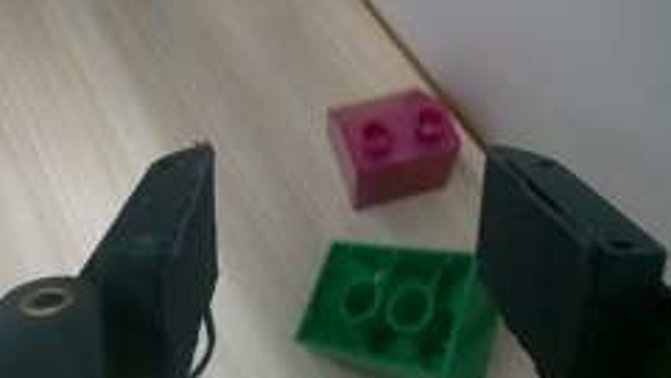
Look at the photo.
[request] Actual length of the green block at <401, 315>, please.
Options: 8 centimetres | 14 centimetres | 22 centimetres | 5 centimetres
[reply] 5 centimetres
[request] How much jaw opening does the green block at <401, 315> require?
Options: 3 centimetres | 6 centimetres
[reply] 3 centimetres
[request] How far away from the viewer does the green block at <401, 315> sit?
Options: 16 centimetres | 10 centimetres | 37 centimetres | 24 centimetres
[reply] 16 centimetres
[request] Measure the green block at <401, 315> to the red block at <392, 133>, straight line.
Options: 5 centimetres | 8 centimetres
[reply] 5 centimetres
